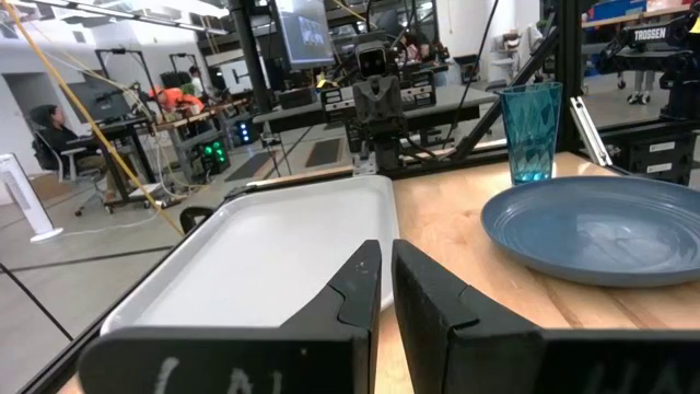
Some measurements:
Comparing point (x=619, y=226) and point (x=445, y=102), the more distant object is point (x=445, y=102).
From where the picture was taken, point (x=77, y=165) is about 413 cm away.
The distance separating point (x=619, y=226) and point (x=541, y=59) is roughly 38 cm.
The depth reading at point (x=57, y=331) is 208 cm.
